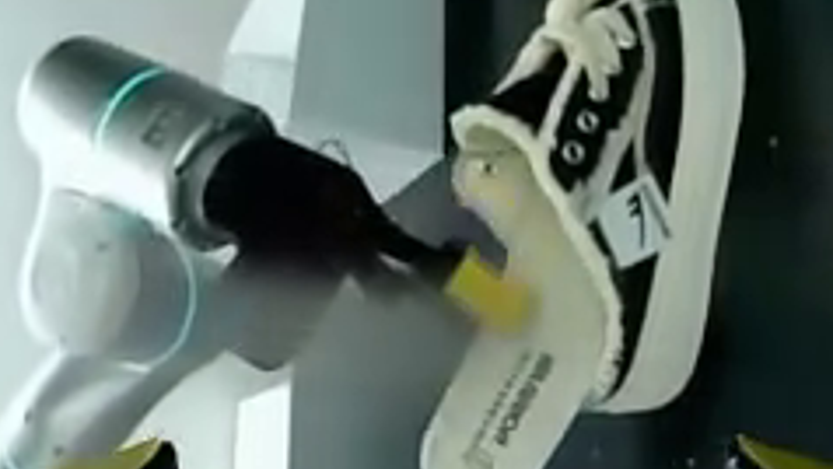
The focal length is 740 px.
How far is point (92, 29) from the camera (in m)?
1.77
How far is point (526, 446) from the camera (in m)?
0.33
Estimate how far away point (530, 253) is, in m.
0.36
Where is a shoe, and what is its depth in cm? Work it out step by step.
Position in the image: (610, 120)
Endpoints: (456, 140), (725, 185)
Apparent size = sqrt((725 - 456)**2 + (185 - 140)**2) = 273 px
Actual size ~ 13.4 cm
Depth = focal length * actual size / apparent size = 740 * 13.4 / 273 = 36.3 cm
